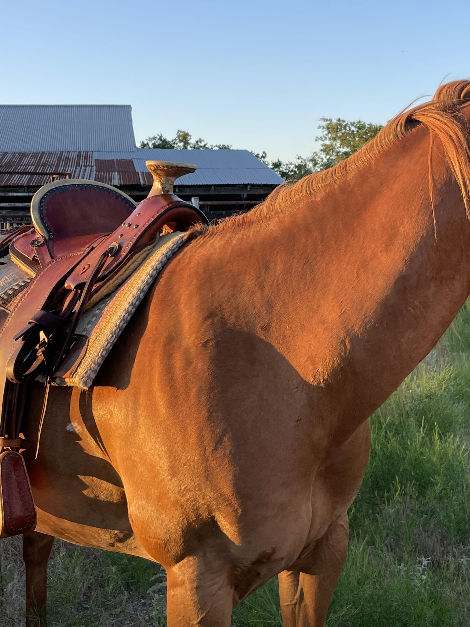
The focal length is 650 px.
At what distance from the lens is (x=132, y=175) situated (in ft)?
63.5

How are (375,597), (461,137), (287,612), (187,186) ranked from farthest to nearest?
(187,186) → (375,597) → (287,612) → (461,137)

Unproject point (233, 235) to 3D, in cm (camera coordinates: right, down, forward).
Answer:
(0, -21, 173)

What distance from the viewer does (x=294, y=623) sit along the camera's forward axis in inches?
79.8

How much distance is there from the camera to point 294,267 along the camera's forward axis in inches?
61.4

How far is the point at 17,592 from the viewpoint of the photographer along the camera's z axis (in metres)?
3.26

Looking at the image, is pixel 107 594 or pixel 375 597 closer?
pixel 375 597

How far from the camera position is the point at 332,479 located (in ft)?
5.77

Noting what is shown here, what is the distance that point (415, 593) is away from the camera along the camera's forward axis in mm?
2642

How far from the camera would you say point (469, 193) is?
1.35m

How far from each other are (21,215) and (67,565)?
1390cm

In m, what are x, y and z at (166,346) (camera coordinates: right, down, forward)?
(-0.17, 0.08, 1.63)

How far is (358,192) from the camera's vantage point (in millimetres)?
1509

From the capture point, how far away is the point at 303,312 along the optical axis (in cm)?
154

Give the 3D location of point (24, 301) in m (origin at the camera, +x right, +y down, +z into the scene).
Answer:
(-0.66, -0.04, 2.05)

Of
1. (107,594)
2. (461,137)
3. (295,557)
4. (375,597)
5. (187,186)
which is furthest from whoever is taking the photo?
(187,186)

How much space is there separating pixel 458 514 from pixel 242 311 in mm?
2419

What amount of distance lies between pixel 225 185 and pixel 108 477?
18.9 metres

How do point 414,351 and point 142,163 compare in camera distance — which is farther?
point 142,163

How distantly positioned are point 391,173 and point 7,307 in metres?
1.35

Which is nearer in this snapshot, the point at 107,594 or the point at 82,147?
the point at 107,594

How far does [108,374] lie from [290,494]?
1.90ft

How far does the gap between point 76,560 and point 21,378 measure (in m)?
1.62
